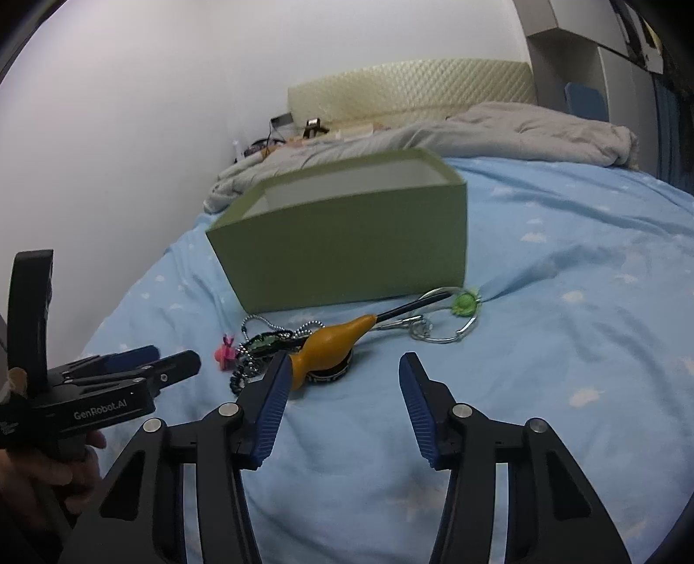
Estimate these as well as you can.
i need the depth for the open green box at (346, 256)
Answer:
about 23.7 centimeters
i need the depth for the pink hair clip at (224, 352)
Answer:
about 22.2 centimeters
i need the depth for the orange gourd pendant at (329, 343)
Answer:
about 18.1 centimeters
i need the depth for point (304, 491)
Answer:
about 11.6 centimeters
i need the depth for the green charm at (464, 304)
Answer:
about 21.7 centimeters
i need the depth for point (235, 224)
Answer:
about 22.2 centimeters
